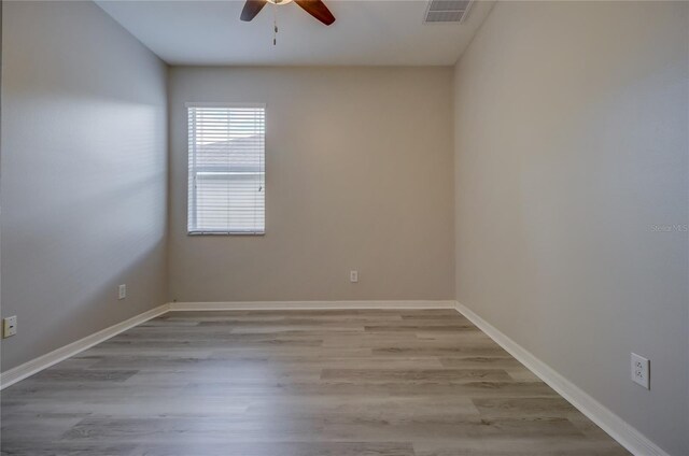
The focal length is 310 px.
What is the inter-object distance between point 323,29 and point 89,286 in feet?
9.39

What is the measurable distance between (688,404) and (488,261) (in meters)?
1.62

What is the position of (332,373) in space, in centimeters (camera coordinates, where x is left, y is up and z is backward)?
(8, -90, -192)

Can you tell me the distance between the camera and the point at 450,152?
11.3ft

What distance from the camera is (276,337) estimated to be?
8.40 ft

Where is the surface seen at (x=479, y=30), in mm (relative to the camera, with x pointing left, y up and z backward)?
(-1195, 1748, -2758)

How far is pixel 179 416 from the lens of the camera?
1.50 metres

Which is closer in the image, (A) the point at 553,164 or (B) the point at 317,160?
(A) the point at 553,164

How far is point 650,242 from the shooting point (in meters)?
1.19

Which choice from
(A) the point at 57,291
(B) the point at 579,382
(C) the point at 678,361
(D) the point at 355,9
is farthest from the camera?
(D) the point at 355,9

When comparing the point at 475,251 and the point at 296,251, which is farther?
the point at 296,251

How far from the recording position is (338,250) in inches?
135

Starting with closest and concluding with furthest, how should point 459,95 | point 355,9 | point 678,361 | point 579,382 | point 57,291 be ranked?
point 678,361 → point 579,382 → point 57,291 → point 355,9 → point 459,95

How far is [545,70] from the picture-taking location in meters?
1.85

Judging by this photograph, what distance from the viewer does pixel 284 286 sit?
3426mm

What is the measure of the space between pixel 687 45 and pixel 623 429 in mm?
1488

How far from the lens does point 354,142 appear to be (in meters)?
3.42

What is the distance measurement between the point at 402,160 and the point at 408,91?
759 mm

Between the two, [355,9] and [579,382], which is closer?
[579,382]

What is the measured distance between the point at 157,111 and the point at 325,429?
3.35m

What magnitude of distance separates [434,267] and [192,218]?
8.92 ft

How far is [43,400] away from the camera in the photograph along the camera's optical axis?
1638 millimetres

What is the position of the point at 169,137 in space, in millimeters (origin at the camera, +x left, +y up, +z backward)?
(1920, 999, -3422)
